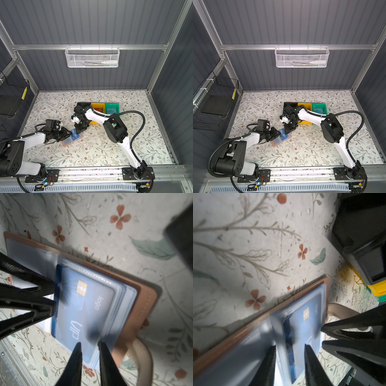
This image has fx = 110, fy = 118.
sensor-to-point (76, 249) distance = 9.1 centimetres
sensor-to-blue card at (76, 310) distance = 9.7 centimetres
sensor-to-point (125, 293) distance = 7.6 centimetres
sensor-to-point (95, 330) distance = 9.4 centimetres
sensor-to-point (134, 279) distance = 7.7 centimetres
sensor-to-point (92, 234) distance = 8.1 centimetres
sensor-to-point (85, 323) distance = 9.7 centimetres
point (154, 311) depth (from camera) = 7.8 centimetres
